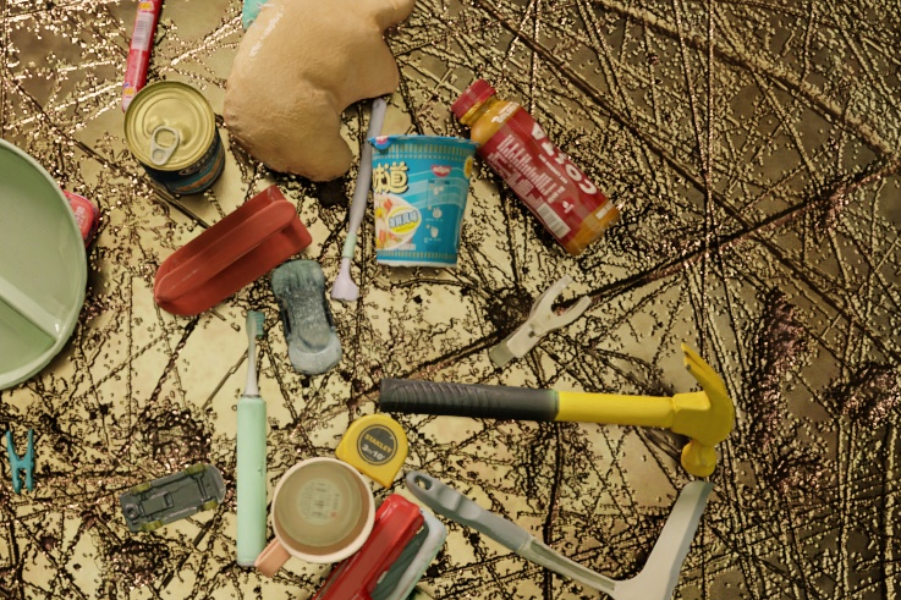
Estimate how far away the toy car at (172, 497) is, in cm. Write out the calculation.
Endpoints: (123, 515), (224, 480)
True size ≈ 9.2 cm
Apparent size = √((224 − 123)² + (515 − 480)²) = 107 px
Focal length ≈ 1120 px
Depth = focal length × true size ÷ apparent size = 1120 × 9.2 ÷ 107 = 96.3 cm
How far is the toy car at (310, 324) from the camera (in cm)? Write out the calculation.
Endpoints: (292, 259), (321, 374)
True size ≈ 10.4 cm
Apparent size = √((321 − 292)² + (374 − 259)²) = 119 px
Depth = focal length × true size ÷ apparent size = 1120 × 10.4 ÷ 119 = 97.9 cm
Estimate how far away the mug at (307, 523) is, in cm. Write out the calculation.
Endpoints: (270, 514), (375, 514)
True size ≈ 8.8 cm
Apparent size = 375 − 270 = 105 px
Depth = focal length × true size ÷ apparent size = 1120 × 8.8 ÷ 105 = 93.9 cm
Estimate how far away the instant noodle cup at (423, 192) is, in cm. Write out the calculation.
Endpoints: (423, 135), (423, 265)
True size ≈ 11.4 cm
Apparent size = 265 − 135 = 130 px
Depth = focal length × true size ÷ apparent size = 1120 × 11.4 ÷ 130 = 98.2 cm
